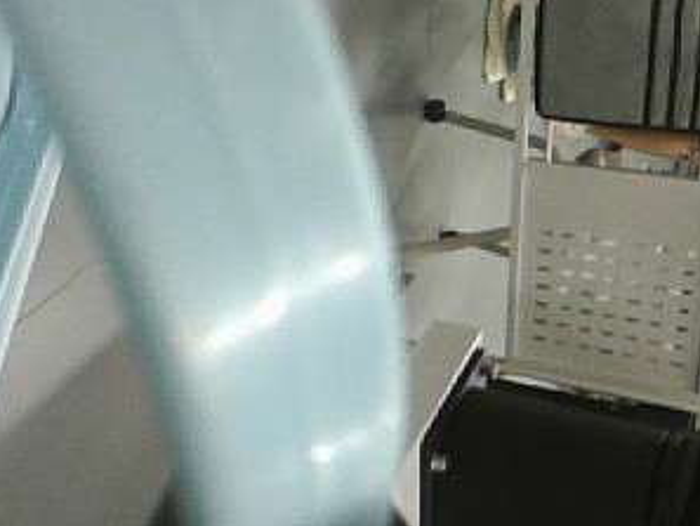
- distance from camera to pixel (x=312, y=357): 0.071 m.
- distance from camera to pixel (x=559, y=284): 2.268 m.
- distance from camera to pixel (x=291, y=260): 0.068 m.
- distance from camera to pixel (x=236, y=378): 0.069 m.
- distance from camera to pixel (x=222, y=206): 0.066 m.
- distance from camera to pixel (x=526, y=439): 0.527 m.
